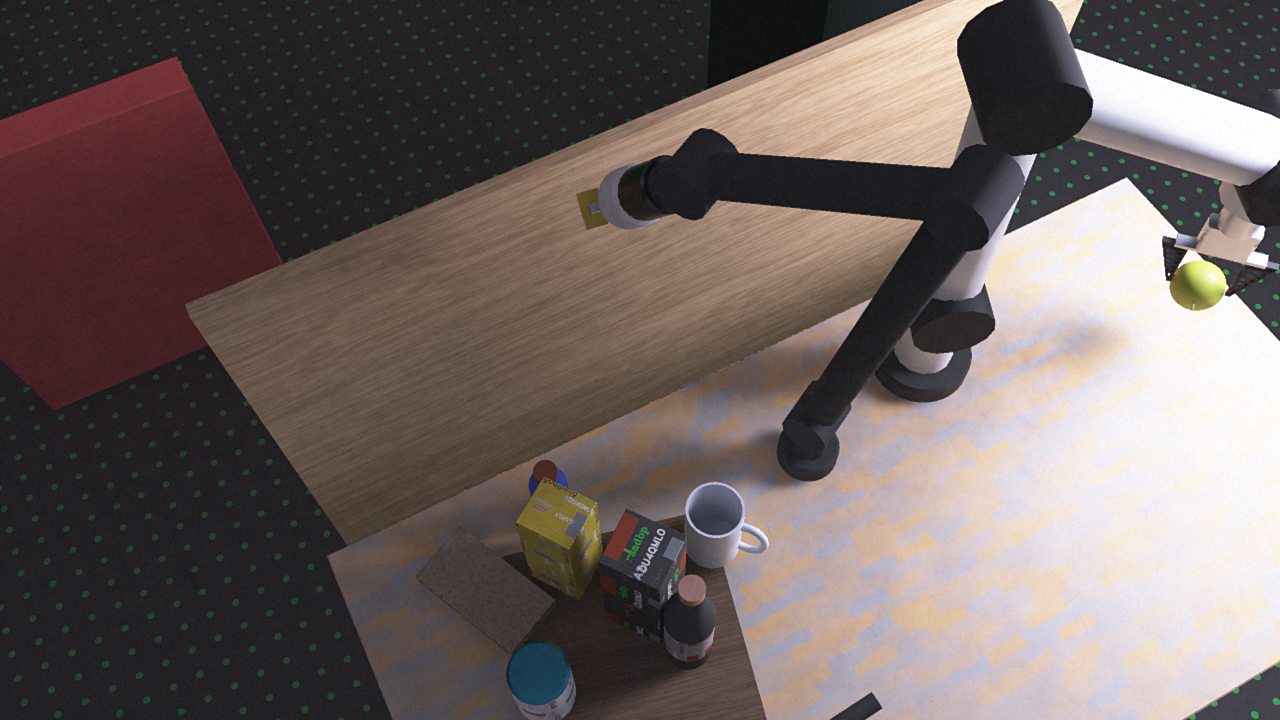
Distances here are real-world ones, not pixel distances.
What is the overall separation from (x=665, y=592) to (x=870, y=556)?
13.10 inches

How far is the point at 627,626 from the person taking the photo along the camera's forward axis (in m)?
1.433

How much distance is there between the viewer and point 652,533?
1.277m

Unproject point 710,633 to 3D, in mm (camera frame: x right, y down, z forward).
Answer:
(81, 316, 1313)

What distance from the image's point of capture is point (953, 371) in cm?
157.5

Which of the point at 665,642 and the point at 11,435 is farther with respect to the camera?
the point at 11,435

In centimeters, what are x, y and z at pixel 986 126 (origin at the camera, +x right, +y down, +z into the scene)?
(33.3, -22.5, 109.5)

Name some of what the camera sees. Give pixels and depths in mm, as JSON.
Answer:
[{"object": "mug", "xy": [717, 518], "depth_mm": 1506}, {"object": "can", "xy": [541, 681], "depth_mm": 1300}]

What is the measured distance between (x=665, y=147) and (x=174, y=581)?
61.92 inches

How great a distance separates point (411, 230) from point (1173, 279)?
999mm

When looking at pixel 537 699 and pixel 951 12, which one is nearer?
pixel 537 699

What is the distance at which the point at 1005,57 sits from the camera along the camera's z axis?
1.079m

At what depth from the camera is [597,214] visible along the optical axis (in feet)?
4.270

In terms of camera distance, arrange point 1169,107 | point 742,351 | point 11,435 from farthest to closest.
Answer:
point 11,435 > point 742,351 > point 1169,107

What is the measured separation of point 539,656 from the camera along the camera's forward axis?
4.310 ft

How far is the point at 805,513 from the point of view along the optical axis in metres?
1.513

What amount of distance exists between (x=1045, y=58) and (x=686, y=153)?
34.7 centimetres

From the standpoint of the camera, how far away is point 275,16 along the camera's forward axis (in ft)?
10.643
